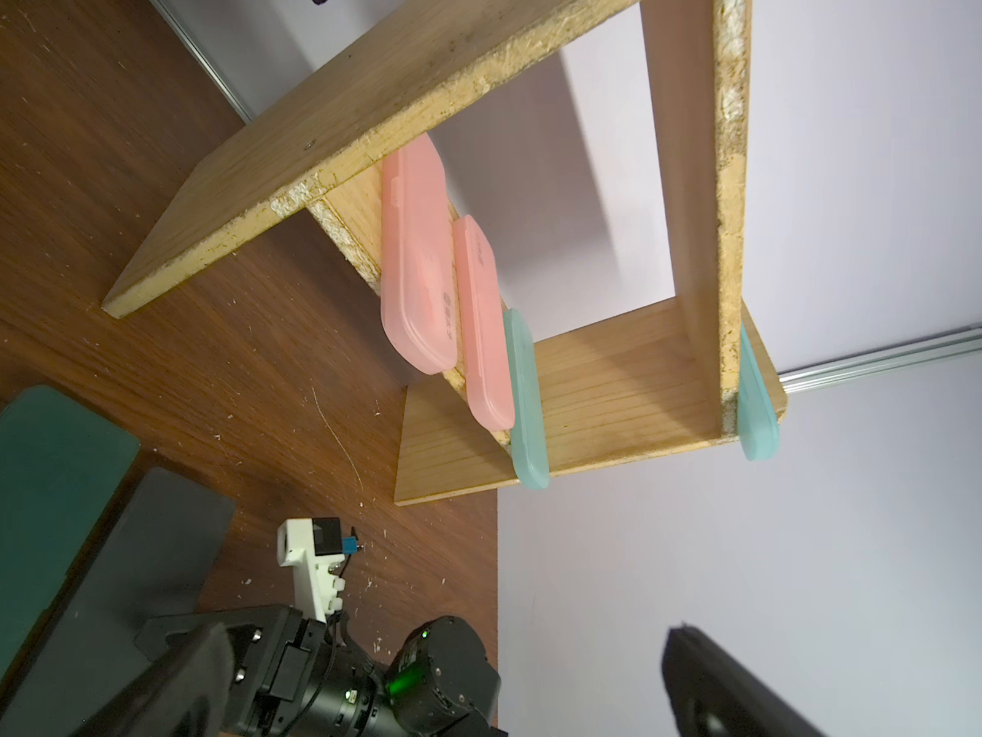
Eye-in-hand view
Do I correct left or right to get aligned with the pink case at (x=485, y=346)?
Right.
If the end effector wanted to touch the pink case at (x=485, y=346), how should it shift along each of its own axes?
2.4 cm right, 4.4 cm down, 29.9 cm forward.
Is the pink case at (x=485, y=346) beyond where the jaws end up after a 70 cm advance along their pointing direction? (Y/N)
N.
